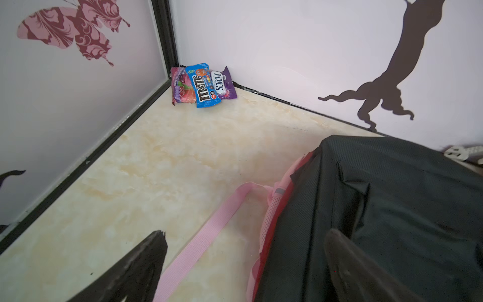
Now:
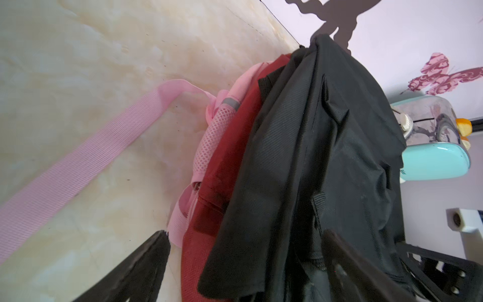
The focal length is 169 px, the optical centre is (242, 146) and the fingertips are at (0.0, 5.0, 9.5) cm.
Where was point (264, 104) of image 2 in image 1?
[293, 192]
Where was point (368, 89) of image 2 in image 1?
[406, 154]
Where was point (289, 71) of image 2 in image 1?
[307, 167]
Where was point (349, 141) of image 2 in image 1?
[383, 209]
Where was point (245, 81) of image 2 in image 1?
[290, 173]
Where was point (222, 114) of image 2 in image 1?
[275, 201]
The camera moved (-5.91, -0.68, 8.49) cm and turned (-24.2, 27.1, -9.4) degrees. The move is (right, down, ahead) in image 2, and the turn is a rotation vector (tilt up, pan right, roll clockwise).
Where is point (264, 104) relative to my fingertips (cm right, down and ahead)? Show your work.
In image 1: (293, 192)
Lens distortion: small
With the camera's turn undone = (293, 192) rotated by (24.2, -27.1, 9.4) degrees = (208, 119)
Parallax in x = 208 − 264 = -56 px
Pixels from centre = 208 − 242 = -34 px
Depth = (focal length × move right − pixels from centre × move ahead) ÷ parallax = (169 × (-5.91) − (-34) × 8.49) ÷ (-56) = (-998.79 − (-288.66)) ÷ (-56) = -710.13 ÷ (-56) = 12.7 cm
Right of the camera ≈ 1.6 cm
Down from the camera ≈ -3.0 cm
From the fingertips = (right, down, depth) − fingertips = (1.6, -3.0, 12.7) − (0.0, 5.0, 9.5) = (1.6, -8.0, 3.2) cm
If I closed now, would that point be between the fingertips? no
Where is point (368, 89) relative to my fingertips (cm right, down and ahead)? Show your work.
In image 1: (406, 154)
Lens distortion: small
With the camera's turn undone = (406, 154) rotated by (24.2, -27.1, 9.4) degrees = (299, 102)
Parallax in x = 299 − 368 = -69 px
Pixels from centre = 299 − 242 = 57 px
Depth = (focal length × move right − pixels from centre × move ahead) ÷ parallax = (169 × (-5.91) − 57 × 8.49) ÷ (-69) = (-998.79 − 483.93) ÷ (-69) = -1482.72 ÷ (-69) = 21.5 cm
Right of the camera ≈ 16.1 cm
Down from the camera ≈ -6.8 cm
From the fingertips = (right, down, depth) − fingertips = (16.1, -6.8, 21.5) − (0.0, 5.0, 9.5) = (16.1, -11.8, 12.0) cm
If I closed now, would that point be between the fingertips? no
